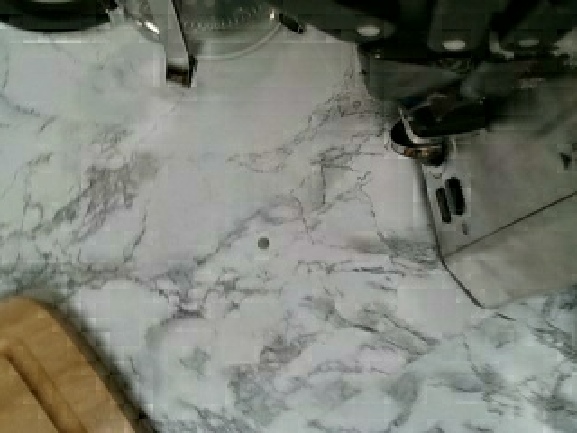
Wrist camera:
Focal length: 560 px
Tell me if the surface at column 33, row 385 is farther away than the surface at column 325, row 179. no
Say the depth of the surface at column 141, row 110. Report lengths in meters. 0.300
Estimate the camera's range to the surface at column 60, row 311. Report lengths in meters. 0.276
